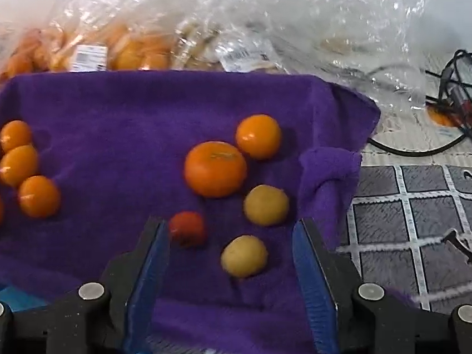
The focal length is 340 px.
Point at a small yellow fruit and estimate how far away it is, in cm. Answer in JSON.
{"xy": [244, 256], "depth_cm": 18.2}
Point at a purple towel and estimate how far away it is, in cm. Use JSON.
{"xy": [114, 138], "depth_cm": 28.6}
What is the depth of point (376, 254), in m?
0.195
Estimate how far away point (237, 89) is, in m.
0.290
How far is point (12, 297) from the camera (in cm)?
18.2
